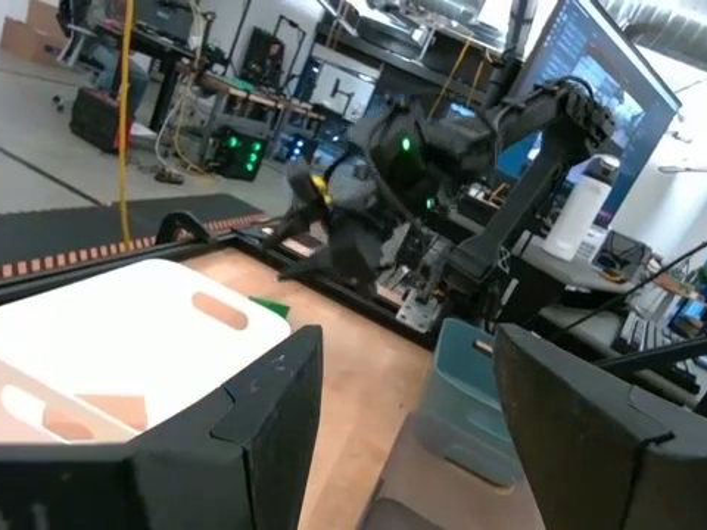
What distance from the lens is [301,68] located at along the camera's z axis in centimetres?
521.5

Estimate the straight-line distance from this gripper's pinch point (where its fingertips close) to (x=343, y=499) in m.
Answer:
0.309

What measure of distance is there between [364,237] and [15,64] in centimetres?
606.8

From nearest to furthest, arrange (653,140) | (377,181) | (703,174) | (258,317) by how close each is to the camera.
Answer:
(258,317) < (377,181) < (653,140) < (703,174)

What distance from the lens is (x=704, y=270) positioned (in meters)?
4.298

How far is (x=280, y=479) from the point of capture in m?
0.073

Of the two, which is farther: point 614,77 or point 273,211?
point 273,211

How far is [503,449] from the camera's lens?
45.1cm

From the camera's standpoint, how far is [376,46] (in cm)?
519.3

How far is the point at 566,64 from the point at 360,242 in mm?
841

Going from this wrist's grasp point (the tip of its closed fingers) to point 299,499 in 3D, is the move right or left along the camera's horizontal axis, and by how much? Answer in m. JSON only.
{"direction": "left", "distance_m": 0.021}

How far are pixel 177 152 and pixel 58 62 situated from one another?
187.9 centimetres

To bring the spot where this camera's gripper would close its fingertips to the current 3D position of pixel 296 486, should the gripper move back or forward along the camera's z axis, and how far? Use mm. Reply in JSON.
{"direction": "back", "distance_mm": 27}

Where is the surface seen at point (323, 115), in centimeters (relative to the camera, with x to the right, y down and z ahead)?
(-33.9, -166.5, 534.0)

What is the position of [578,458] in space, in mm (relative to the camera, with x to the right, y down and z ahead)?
(33, 29, 70)

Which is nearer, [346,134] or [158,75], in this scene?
[346,134]

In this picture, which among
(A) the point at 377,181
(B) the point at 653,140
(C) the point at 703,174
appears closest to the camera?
(A) the point at 377,181

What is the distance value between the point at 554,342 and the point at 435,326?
1.247 ft

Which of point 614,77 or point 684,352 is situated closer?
point 684,352

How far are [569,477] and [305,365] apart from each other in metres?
0.046

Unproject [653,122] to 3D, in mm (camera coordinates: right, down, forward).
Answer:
(864, -410, 1356)

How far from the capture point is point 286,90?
5.214m

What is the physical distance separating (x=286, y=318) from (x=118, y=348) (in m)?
0.242

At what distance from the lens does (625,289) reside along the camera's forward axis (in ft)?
3.821

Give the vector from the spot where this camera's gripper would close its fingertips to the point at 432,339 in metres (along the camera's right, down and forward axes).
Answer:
(0.106, 0.092, 0.606)

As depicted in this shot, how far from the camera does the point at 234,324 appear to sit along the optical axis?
0.437 metres

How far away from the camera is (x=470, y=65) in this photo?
5015mm
